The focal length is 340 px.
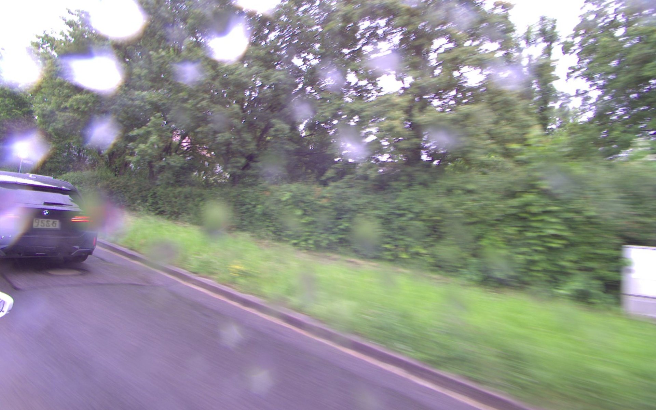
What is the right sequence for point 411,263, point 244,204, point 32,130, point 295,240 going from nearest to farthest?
point 411,263 → point 295,240 → point 244,204 → point 32,130

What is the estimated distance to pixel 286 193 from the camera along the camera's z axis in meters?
12.1

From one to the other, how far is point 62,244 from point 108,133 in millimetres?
10920

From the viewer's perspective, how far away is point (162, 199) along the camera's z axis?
16331 mm

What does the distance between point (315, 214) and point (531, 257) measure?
20.5ft

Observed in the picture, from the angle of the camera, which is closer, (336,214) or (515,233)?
(515,233)

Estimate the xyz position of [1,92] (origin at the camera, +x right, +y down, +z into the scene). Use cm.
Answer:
(-2782, -997, 2858)

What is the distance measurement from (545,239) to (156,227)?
9.85m

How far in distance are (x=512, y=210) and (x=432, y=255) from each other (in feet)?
7.48

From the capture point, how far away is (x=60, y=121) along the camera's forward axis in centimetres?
1490

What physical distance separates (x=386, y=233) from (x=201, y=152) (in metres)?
15.4

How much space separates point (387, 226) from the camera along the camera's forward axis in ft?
32.5

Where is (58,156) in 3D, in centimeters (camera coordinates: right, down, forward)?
(-2325, -476, 2895)

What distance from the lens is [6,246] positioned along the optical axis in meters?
4.72

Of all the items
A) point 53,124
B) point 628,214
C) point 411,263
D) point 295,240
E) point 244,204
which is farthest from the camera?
point 53,124

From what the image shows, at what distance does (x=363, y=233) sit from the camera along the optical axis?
10.4 m

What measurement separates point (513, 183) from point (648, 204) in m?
2.61

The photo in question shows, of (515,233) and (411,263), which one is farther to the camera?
(411,263)

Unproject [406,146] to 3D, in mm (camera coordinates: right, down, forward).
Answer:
(2205, -1884, 9713)

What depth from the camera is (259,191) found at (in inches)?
502

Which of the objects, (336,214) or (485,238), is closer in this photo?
(485,238)

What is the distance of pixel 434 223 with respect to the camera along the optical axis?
9.15 m

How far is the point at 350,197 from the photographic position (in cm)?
1042
